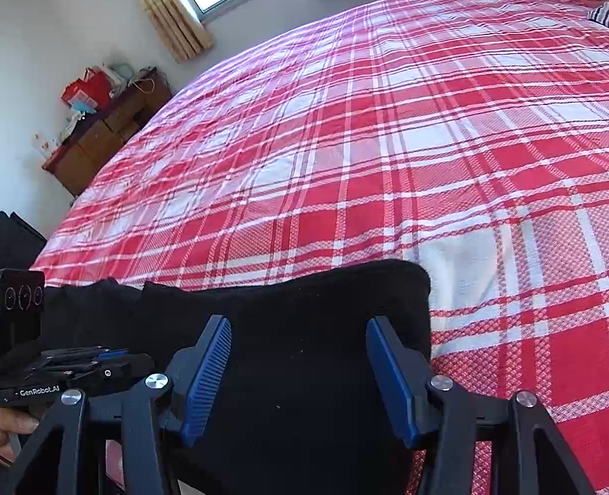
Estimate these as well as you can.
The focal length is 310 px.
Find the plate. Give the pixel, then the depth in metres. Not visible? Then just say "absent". absent
Compare the depth of the wooden dresser and pixel (512, 205). Which is farther? Not visible? Then just say "absent". The wooden dresser.
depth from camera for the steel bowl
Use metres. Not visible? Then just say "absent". absent
